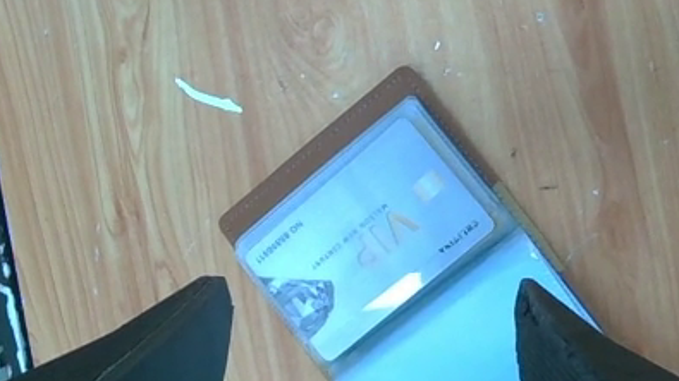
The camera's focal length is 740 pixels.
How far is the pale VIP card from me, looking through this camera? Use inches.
11.0

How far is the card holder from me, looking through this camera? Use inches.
11.6

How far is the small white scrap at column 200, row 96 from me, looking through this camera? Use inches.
12.3

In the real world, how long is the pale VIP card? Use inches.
3.4

